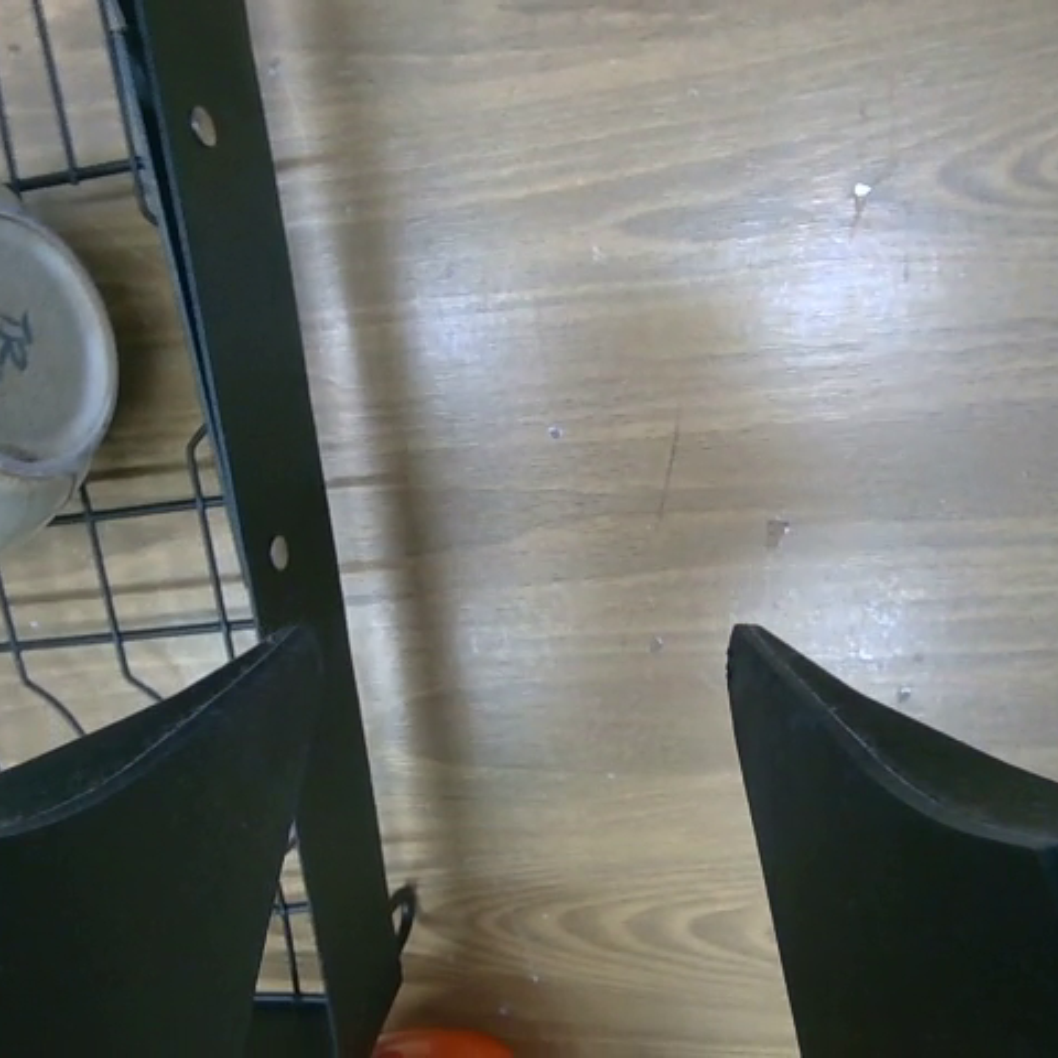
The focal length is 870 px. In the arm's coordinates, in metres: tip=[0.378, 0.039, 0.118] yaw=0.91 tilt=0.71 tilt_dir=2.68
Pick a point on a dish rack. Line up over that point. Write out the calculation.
Dish rack: at (236, 331)
Where the gripper would land: (593, 540)
Offset right in the image: about -0.070 m
Offset up in the image: about 0.056 m
Image right, in the arm's axes = (cos(yaw), sin(yaw)) = (cos(0.91), sin(0.91)) = (0.614, 0.790)
Image up, in the arm's axes = (-sin(yaw), cos(yaw)) = (-0.790, 0.614)
Move = offset right * image right + offset up * image up = -0.070 * (0.614, 0.790) + 0.056 * (-0.790, 0.614) = (-0.087, -0.021) m
Goal = tip + move = (0.378, 0.039) + (-0.087, -0.021) = (0.291, 0.018) m
Distance to move = sqrt((-0.087)^2 + (-0.021)^2) = 0.089 m
Lined up to begin with (within 0.02 m)? 0.089 >= 0.02, so no
